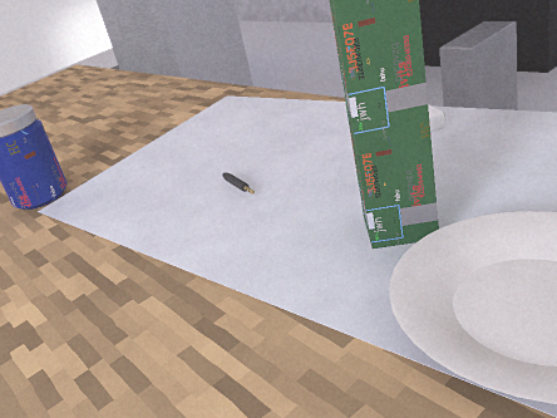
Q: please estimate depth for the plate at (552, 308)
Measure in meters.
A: Somewhere near 0.314 m.
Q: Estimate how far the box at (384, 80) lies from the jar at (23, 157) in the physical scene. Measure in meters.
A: Around 0.375 m, point to point.
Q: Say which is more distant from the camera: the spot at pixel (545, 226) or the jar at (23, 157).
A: The jar at (23, 157).
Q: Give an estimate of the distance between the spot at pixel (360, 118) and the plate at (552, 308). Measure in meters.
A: About 0.142 m, straight-line.
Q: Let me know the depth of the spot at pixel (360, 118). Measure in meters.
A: It's 0.341 m away.
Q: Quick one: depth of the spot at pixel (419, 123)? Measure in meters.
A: Approximately 0.344 m.
